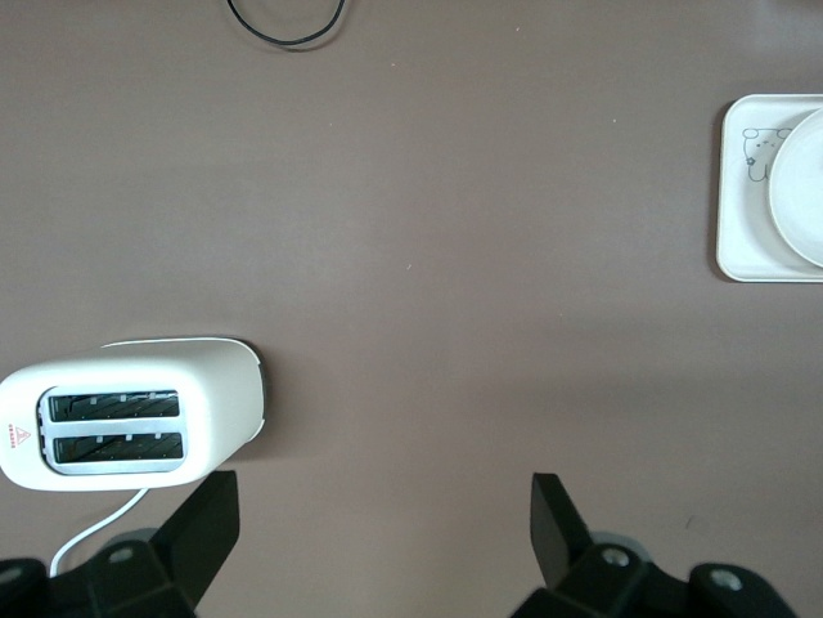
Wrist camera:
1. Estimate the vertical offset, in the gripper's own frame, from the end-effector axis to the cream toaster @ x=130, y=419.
72 millimeters down
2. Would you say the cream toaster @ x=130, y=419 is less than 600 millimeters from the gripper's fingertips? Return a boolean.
True
